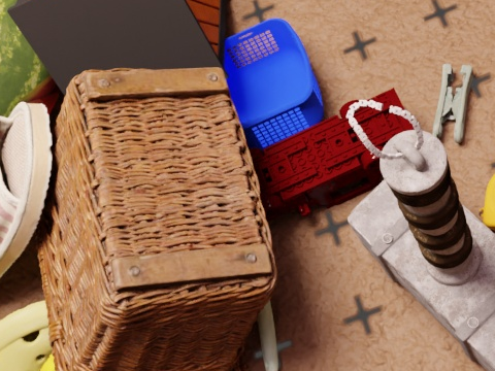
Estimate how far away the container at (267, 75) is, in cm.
88.8
